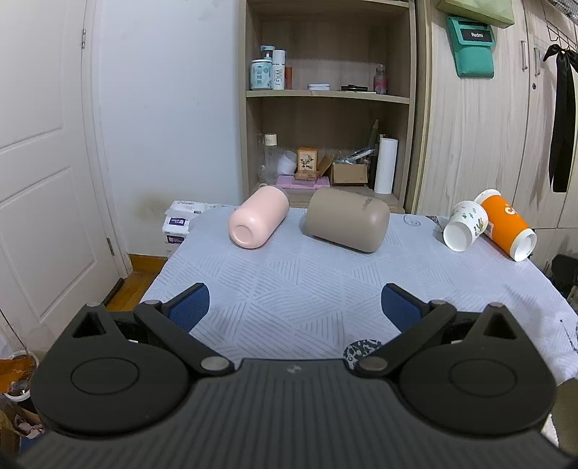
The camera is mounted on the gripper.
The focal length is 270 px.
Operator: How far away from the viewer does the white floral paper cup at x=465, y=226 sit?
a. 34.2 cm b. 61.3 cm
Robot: a
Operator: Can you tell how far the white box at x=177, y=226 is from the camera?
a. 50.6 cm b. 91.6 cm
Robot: b
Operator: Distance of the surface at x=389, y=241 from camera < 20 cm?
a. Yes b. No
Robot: b
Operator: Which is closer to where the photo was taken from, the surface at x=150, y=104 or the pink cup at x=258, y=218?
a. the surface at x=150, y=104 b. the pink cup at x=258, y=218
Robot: b
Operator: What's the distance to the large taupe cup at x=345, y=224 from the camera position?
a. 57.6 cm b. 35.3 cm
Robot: b
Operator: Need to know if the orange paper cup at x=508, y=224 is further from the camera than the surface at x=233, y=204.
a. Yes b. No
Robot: b
